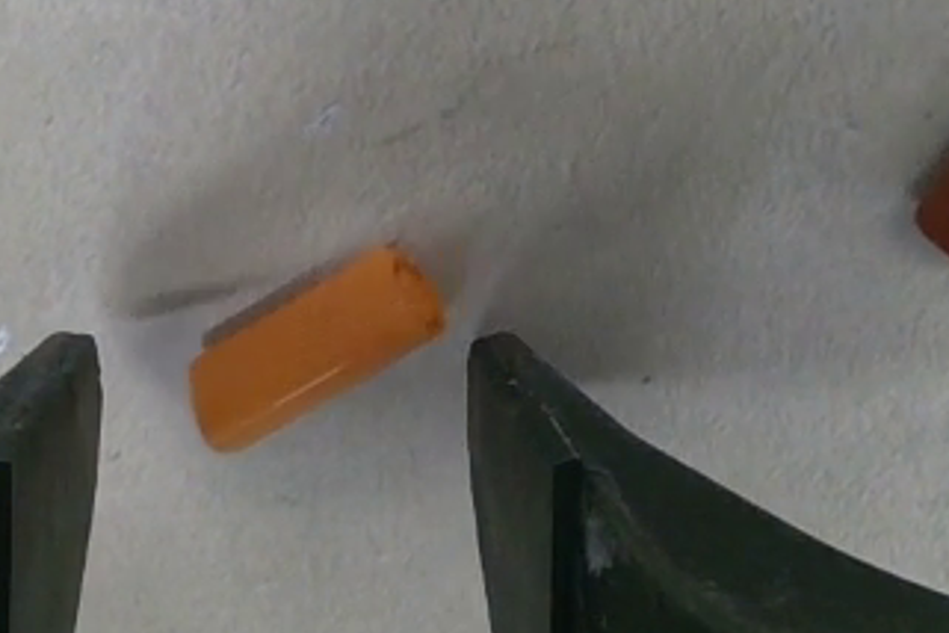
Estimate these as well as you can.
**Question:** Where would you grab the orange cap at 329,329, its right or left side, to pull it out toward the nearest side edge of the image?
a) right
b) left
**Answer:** b

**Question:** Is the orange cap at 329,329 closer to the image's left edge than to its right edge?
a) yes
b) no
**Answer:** a

